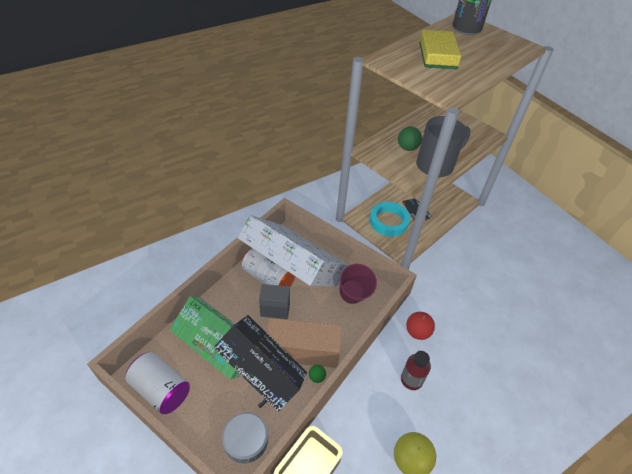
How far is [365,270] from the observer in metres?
1.078

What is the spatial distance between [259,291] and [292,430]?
36.7 cm

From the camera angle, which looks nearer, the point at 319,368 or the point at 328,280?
the point at 319,368

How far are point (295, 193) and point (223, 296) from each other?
394 mm

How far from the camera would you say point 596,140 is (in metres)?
1.200

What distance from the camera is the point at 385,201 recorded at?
133.6 cm

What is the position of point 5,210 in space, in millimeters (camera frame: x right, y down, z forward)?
(-1642, -140, 2470)

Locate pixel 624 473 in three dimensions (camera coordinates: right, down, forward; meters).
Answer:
(1.150, 0.882, 1.743)

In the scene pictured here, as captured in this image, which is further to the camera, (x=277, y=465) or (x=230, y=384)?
(x=230, y=384)

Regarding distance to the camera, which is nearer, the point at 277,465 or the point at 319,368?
the point at 277,465

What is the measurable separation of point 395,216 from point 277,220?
0.328 metres

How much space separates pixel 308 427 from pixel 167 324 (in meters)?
0.398

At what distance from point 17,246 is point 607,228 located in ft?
8.193

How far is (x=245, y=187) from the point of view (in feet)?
8.728

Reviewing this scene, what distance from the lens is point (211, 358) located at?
3.172ft

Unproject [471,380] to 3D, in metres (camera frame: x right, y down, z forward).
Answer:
(0.333, 0.307, 1.002)

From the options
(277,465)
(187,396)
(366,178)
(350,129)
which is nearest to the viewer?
(277,465)

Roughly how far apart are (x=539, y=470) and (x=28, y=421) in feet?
3.239

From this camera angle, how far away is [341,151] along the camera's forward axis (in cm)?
290.9

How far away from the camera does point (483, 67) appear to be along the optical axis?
93.9 centimetres

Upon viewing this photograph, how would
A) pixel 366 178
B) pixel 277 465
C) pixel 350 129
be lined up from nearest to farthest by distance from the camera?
pixel 277 465 → pixel 350 129 → pixel 366 178

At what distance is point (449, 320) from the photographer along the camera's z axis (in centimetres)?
109.7

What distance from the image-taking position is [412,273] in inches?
42.82
